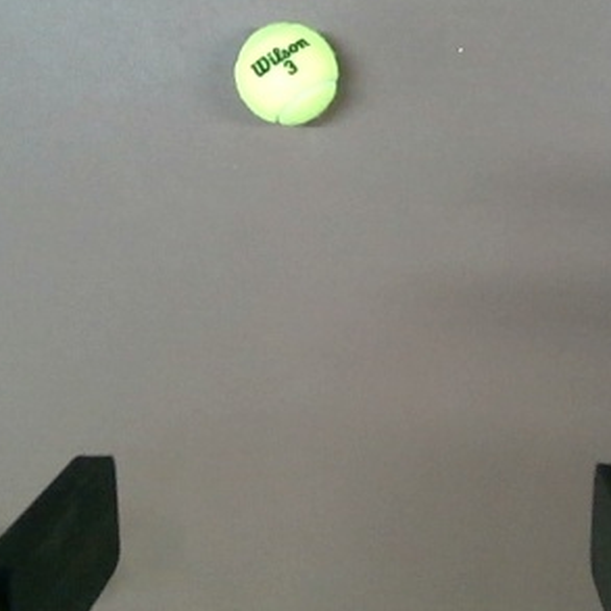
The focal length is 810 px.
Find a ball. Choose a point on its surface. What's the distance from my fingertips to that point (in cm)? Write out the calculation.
Where the fingertips would meet: at (356, 508), depth ≈ 16.4 cm
Ball: at (286, 69), depth ≈ 52.7 cm
Ahead = object depth − fingertip depth = 52.7 − 16.4 = 36.3 cm
Right of the fingertips ≈ -6.8 cm
Down from the fingertips ≈ -14.9 cm
Total distance = √(ahead² + right² + down²) = √(36.3² + (-6.8)² + (-14.9)²) = 39.8 cm
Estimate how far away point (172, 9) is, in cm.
57.8
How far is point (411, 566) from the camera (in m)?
0.642
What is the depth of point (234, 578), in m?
0.641
